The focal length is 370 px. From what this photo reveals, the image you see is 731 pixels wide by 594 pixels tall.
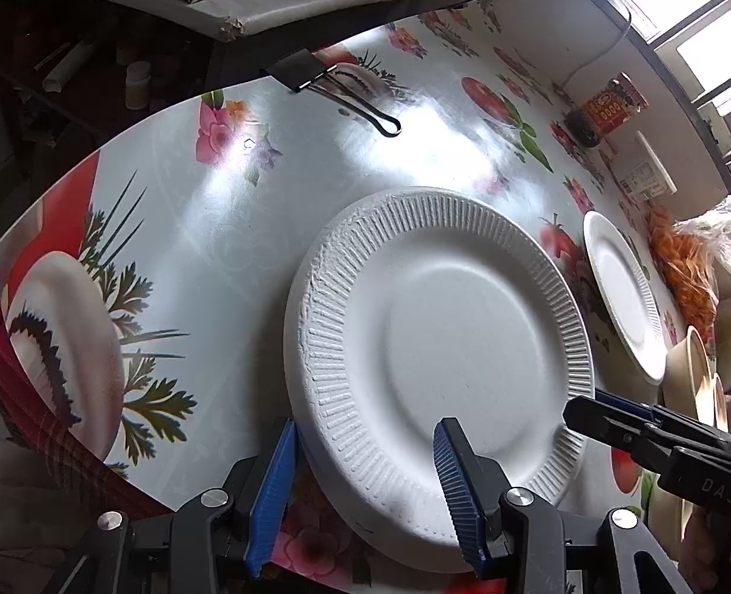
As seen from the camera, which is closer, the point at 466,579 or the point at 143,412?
the point at 143,412

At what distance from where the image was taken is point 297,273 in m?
0.137

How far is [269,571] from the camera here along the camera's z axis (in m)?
0.100

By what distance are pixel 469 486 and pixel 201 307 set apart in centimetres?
10.6

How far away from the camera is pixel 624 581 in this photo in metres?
0.040

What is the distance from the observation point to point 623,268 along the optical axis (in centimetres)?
32.3

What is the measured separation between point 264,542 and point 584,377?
0.188 m

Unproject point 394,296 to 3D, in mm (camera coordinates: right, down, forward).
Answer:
(13, 0, 161)

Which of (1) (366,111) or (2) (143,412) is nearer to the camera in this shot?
(2) (143,412)

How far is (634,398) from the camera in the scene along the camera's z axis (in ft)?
0.840

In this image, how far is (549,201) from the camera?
29.5cm

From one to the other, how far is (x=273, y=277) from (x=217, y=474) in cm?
7.9

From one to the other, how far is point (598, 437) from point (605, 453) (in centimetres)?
8.8

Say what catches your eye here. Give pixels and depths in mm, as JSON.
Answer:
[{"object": "red-labelled jar", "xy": [609, 108], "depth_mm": 393}, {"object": "black binder clip", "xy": [297, 69], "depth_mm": 210}]

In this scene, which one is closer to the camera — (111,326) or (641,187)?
(111,326)

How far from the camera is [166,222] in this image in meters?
0.116

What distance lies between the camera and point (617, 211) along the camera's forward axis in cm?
41.0

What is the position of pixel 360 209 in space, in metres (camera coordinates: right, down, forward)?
(-0.002, -0.038, 0.155)
